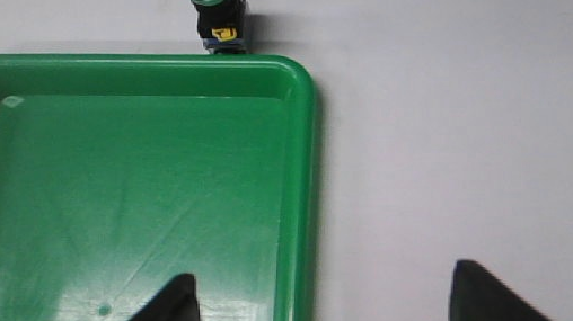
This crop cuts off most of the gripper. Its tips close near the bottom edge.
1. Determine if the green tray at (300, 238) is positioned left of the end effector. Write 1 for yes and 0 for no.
1
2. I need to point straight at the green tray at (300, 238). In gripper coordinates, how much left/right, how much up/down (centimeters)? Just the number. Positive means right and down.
(-1.5, 8.9)
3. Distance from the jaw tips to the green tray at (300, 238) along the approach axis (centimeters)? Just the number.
19.4
